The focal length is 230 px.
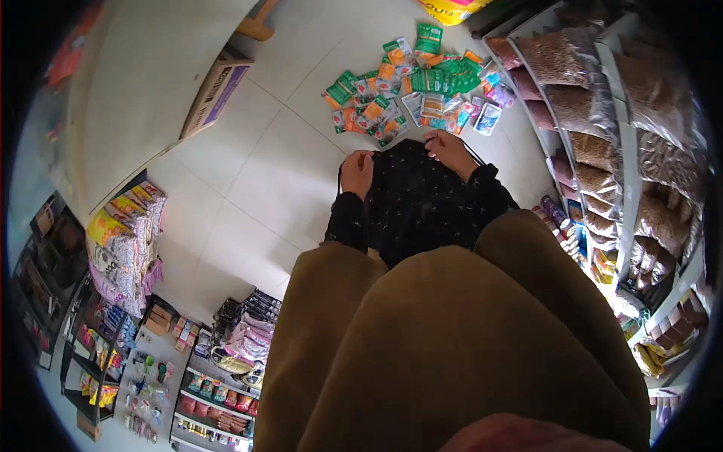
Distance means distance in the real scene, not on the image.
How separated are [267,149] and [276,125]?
112 mm

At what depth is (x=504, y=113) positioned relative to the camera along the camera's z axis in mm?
747

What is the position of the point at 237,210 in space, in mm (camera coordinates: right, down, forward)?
(-655, -119, 1072)

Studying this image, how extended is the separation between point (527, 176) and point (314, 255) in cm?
108.4

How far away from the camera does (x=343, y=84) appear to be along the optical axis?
2.357 ft

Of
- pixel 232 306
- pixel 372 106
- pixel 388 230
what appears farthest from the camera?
pixel 232 306

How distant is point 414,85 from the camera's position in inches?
27.96

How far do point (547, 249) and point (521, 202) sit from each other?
105.7 centimetres

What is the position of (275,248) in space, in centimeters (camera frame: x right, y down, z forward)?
(-47.6, 8.3, 117.7)

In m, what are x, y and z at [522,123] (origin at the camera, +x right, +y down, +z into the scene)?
(0.674, -0.470, 0.747)

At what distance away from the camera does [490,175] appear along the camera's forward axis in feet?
1.183

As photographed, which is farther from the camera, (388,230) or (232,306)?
(232,306)

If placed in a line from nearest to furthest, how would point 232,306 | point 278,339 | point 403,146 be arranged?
point 278,339 → point 403,146 → point 232,306

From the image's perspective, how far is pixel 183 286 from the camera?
164.5 centimetres

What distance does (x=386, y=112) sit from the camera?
2.575 ft

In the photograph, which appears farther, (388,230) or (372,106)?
(372,106)

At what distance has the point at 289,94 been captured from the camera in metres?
0.738

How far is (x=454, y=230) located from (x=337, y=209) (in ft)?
1.078

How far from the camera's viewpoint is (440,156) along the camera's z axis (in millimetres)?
423

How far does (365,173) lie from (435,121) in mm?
526

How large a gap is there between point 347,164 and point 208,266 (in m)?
1.488

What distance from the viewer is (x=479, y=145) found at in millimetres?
871

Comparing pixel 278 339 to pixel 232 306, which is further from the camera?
pixel 232 306
